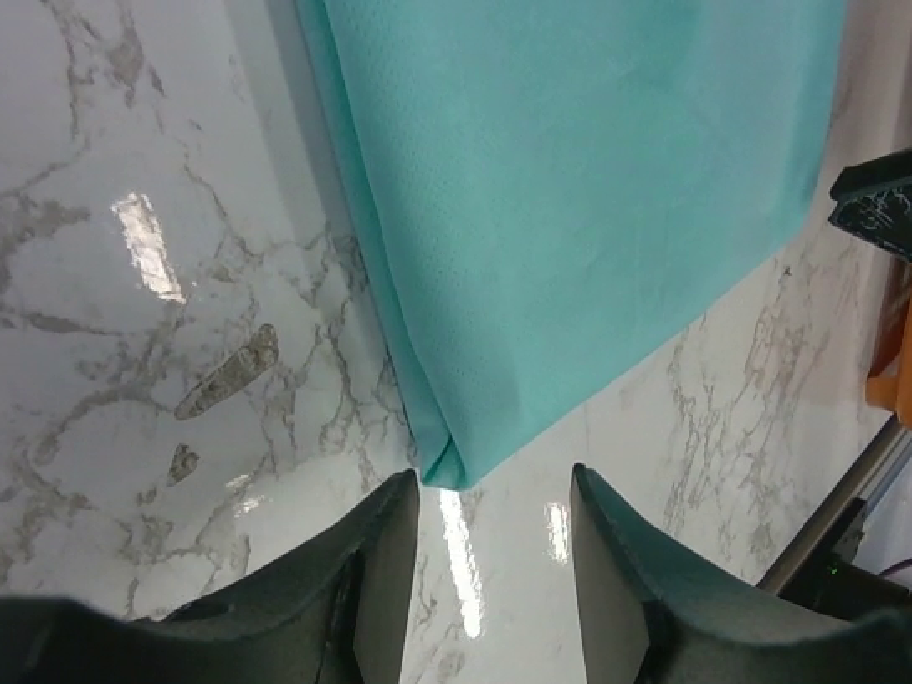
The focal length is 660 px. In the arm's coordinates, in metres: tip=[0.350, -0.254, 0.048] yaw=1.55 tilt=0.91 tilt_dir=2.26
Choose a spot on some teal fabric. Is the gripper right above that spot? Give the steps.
Teal fabric: at (568, 171)
Spot straight below the gripper: (406, 447)
Gap right in the picture: about 0.045 m
Gap up in the picture: about 0.068 m
Picture right, in the arm's axes = (cos(yaw), sin(yaw)) = (cos(1.55), sin(1.55)) = (0.021, 1.000)
Picture up, in the arm's axes = (-sin(yaw), cos(yaw)) = (-1.000, 0.021)
Move = gap right * picture right + gap up * picture up = 0.045 * (0.021, 1.000) + 0.068 * (-1.000, 0.021) = (-0.067, 0.046) m
Target = tip + move = (0.350, -0.254) + (-0.067, 0.046) = (0.283, -0.208) m
Length of the move = sqrt((-0.067)^2 + 0.046^2) = 0.081 m
Lined up (within 0.02 m)? 0.081 >= 0.02, so no
